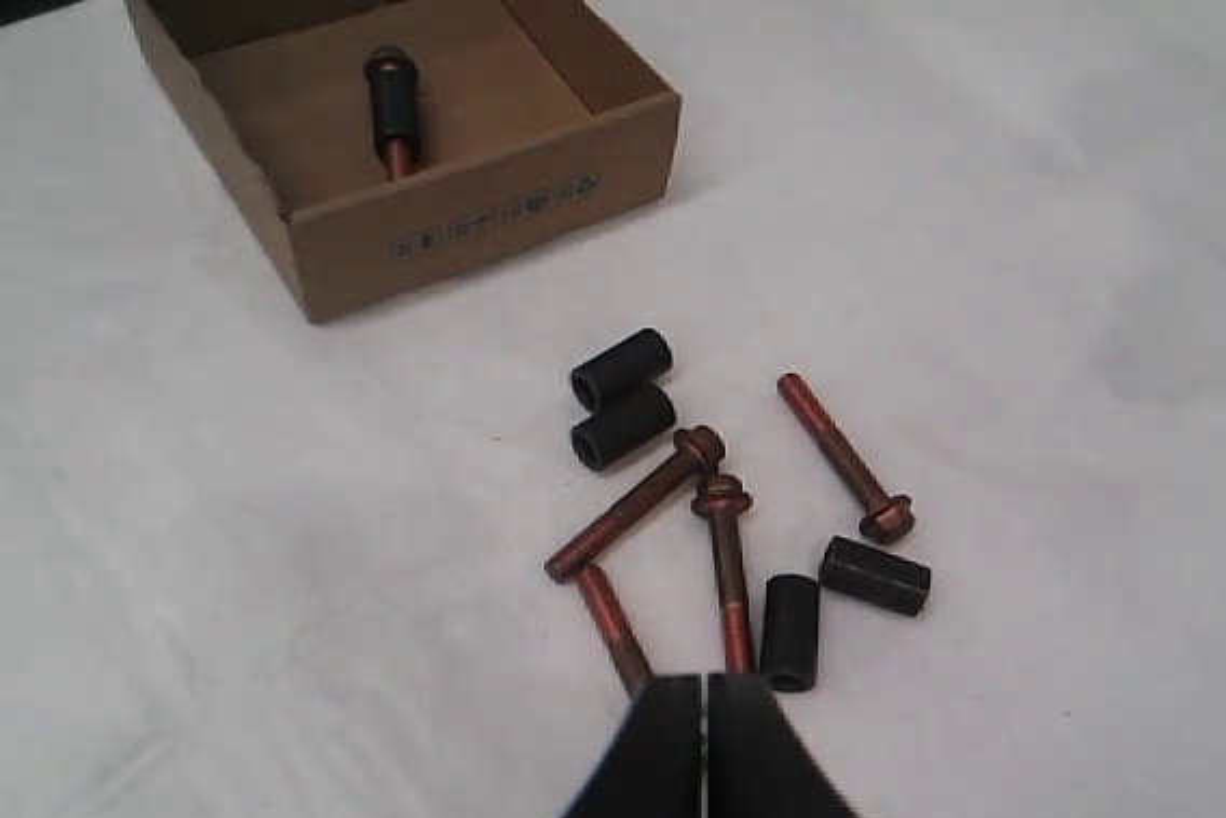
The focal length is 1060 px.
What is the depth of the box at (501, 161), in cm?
38.4
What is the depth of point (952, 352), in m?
0.42
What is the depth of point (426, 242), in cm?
37.0
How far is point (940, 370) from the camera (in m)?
0.41
